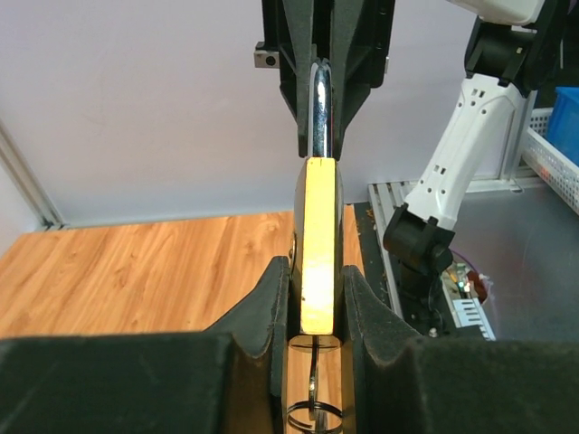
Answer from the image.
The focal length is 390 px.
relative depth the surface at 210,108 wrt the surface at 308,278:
26.3 in
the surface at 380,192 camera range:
32.7 in
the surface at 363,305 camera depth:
3.7 in
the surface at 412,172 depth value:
33.1 in
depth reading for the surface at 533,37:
16.5 in
